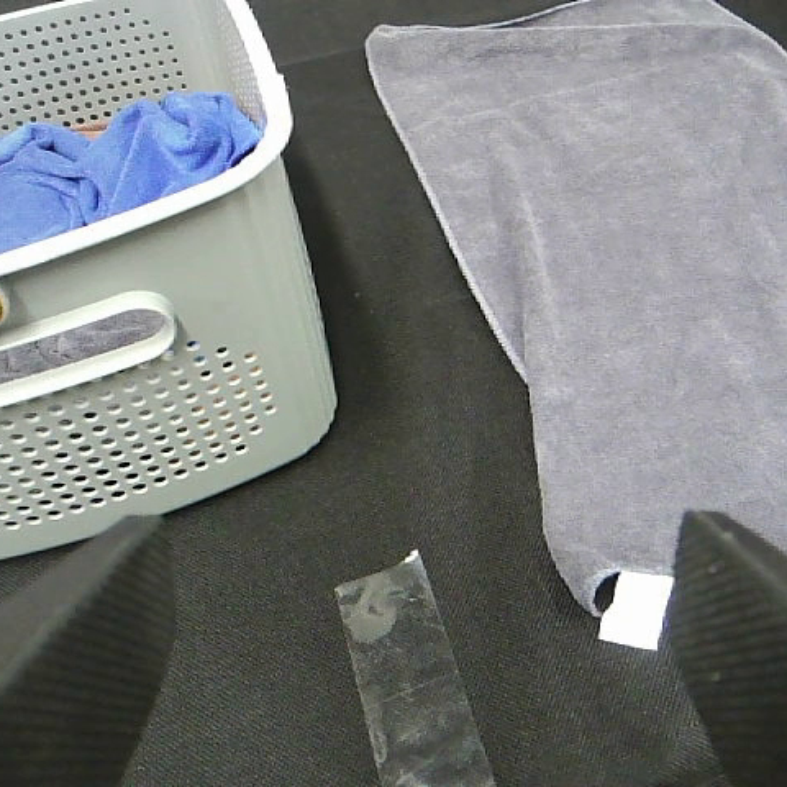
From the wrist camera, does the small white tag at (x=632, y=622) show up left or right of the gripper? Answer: Should be right.
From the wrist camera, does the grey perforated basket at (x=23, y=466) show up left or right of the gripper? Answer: Should be left.
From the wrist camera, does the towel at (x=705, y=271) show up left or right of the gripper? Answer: Should be right.
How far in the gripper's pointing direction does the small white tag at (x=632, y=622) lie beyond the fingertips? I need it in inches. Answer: 7.9 in in the pointing direction.
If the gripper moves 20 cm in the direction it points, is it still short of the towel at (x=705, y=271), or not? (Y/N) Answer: Y
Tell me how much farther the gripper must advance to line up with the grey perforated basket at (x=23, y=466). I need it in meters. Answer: Looks like 0.221 m.
